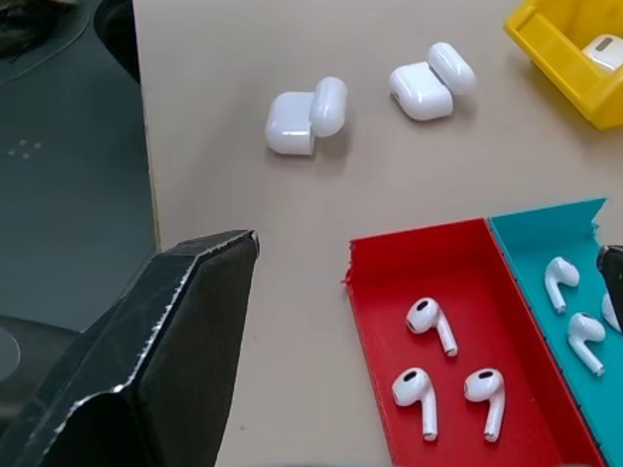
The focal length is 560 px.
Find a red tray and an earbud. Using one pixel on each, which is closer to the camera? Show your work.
Red tray: at (453, 263), depth ≈ 30.0 cm
Earbud: at (413, 386), depth ≈ 24.5 cm
Depths: 24.5 < 30.0
Closer: earbud
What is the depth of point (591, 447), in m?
0.220
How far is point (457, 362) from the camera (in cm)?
26.6
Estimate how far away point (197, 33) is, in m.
0.450
